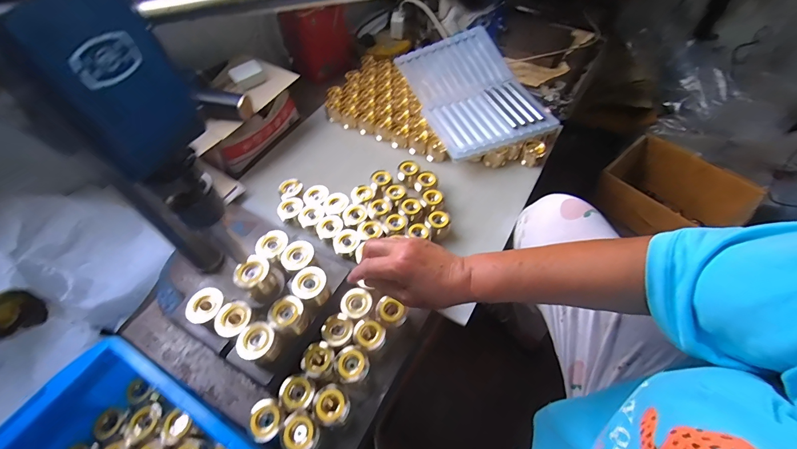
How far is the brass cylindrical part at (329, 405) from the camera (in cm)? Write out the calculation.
Edges: (331, 383), (331, 426)
True size ≈ 5.0 cm
Apparent size = 426 − 383 = 43 px
Focal length ≈ 350 px
Depth = focal length × true size ÷ apparent size = 350 × 5.0 ÷ 43 = 40.7 cm
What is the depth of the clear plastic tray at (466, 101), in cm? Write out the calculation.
Edges: (448, 37), (508, 145)
True size ≈ 25.9 cm
Apparent size = √((508 − 448)² + (145 − 37)²) = 124 px
Depth = focal length × true size ÷ apparent size = 350 × 25.9 ÷ 124 = 73.1 cm
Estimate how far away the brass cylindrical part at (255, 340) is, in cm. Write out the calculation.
Edges: (235, 344), (280, 344)
True size ≈ 5.2 cm
Apparent size = 280 − 235 = 45 px
Depth = focal length × true size ÷ apparent size = 350 × 5.2 ÷ 45 = 40.4 cm
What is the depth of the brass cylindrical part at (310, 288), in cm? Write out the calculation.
Edges: (290, 288), (329, 288)
True size ≈ 5.0 cm
Apparent size = 329 − 290 = 39 px
Depth = focal length × true size ÷ apparent size = 350 × 5.0 ÷ 39 = 44.9 cm
